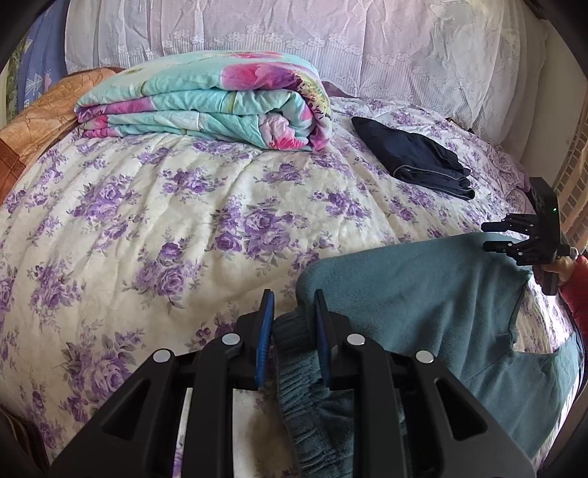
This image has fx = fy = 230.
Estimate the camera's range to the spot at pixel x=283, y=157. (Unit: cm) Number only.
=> 26.5
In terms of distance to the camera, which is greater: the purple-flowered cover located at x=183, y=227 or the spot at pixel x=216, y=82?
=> spot at pixel x=216, y=82
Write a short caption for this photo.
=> Two black grippers work on a greyish-teal garment at the edge of a flowery bed.
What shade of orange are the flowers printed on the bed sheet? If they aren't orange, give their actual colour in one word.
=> Purple
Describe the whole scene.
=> A bed is covered with a cream sheet printed with purple flowers, and a folded teal and pink floral comforter and a folded dark garment lie on it. A greyish-teal garment is spread across the near edge, with the black jaws of the camera's gripper at its ribbed end. On the right, a person's hand is by a second black gripper at the other end of the garment.
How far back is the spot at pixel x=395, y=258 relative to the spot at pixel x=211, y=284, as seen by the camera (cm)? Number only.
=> 3.5
